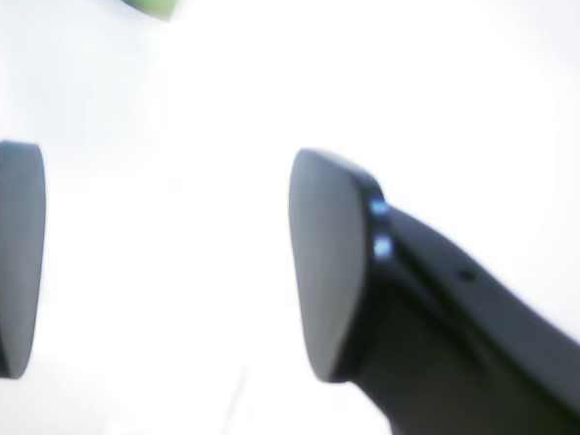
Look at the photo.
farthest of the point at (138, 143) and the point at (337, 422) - the point at (337, 422)
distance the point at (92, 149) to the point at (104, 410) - 89 millimetres
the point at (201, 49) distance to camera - 166 millimetres
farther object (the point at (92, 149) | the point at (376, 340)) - the point at (92, 149)
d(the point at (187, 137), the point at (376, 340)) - 102 millimetres
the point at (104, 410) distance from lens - 173 millimetres
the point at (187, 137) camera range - 169 millimetres
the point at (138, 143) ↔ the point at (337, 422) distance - 130 millimetres
